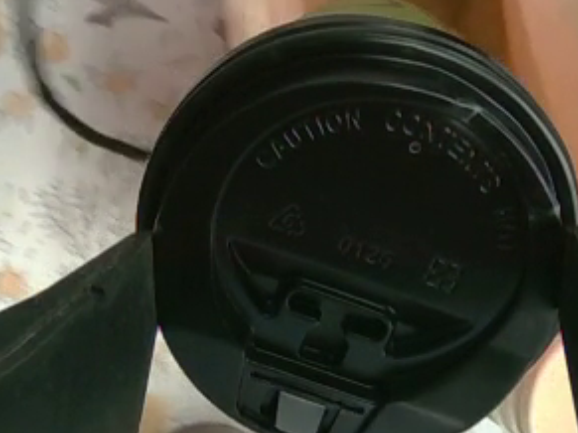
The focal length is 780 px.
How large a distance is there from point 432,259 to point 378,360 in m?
0.024

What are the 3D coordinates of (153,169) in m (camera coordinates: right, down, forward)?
(-0.024, -0.009, 0.145)

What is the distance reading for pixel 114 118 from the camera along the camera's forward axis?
1.587ft

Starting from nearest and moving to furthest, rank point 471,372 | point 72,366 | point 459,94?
1. point 72,366
2. point 459,94
3. point 471,372

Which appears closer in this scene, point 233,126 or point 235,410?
point 233,126

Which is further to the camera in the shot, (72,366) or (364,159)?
(364,159)

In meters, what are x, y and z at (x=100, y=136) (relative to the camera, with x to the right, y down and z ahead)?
(-0.113, -0.049, 0.481)

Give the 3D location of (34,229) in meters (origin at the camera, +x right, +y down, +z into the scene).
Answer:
(-0.147, 0.007, 0.474)

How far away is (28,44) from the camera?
17.98 inches

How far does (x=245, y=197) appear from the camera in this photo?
0.467ft

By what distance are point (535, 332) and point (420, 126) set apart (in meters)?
0.047

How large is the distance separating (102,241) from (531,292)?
1.256ft

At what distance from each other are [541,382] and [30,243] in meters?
0.315

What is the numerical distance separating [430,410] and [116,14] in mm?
381

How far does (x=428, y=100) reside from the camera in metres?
0.130

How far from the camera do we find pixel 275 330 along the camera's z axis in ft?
0.503

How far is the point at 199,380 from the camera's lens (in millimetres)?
162

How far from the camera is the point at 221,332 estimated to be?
0.507ft

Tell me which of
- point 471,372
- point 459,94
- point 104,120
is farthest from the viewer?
point 104,120

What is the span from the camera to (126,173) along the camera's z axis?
49.2 cm

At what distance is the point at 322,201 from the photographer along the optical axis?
14.1 centimetres

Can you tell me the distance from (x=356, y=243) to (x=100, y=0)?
374mm
